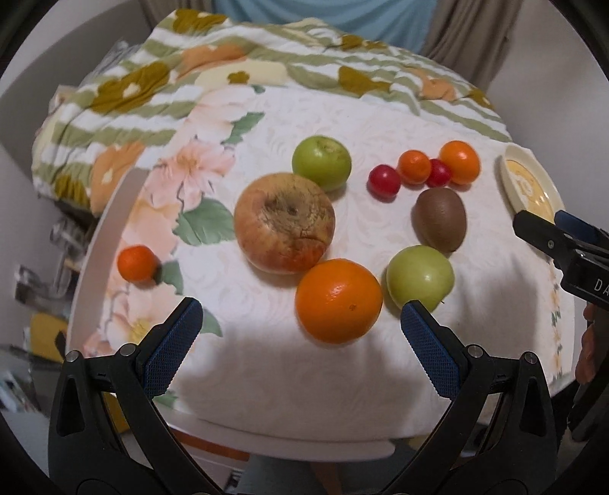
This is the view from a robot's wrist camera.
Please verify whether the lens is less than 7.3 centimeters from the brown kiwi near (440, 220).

Nope

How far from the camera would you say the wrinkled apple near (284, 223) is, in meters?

0.139 meters

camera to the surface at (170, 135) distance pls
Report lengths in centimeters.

49.4 centimeters

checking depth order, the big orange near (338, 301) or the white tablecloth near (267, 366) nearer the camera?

The big orange

